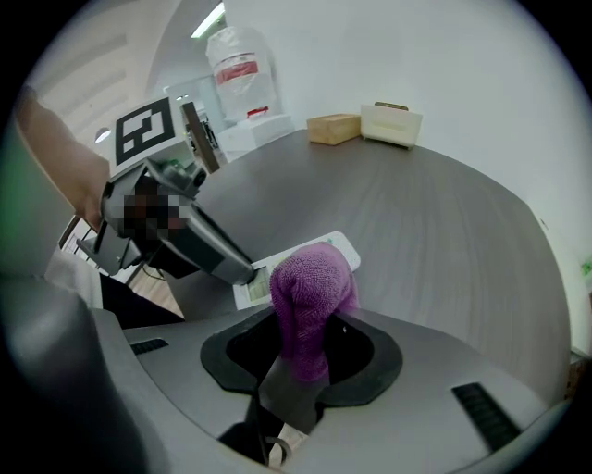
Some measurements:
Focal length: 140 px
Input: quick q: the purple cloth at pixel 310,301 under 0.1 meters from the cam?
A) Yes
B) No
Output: A
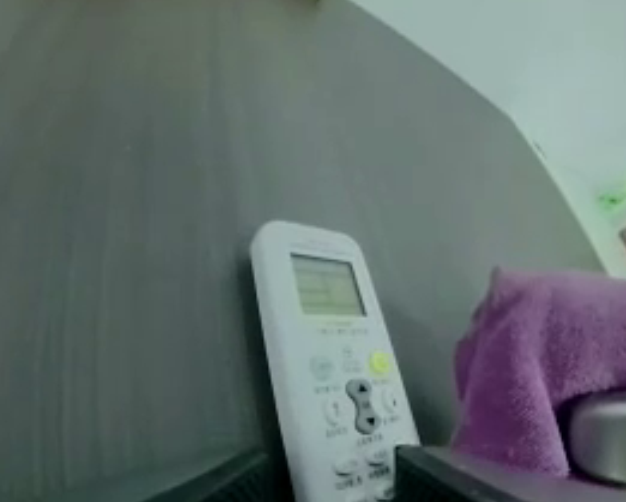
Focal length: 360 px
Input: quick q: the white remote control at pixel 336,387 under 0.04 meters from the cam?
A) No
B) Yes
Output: A
